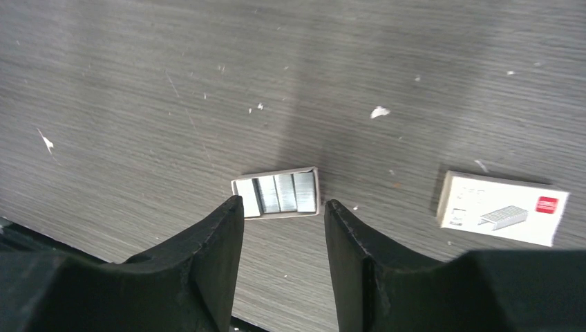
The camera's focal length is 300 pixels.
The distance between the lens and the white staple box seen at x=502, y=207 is 15.7 centimetres.
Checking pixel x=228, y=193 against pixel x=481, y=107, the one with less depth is pixel x=481, y=107.
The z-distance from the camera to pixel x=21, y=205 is 29.4 centimetres.
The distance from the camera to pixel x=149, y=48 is 20.8 centimetres.
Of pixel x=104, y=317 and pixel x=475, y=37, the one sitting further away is pixel x=475, y=37.
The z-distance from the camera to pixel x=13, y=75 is 25.1 centimetres.
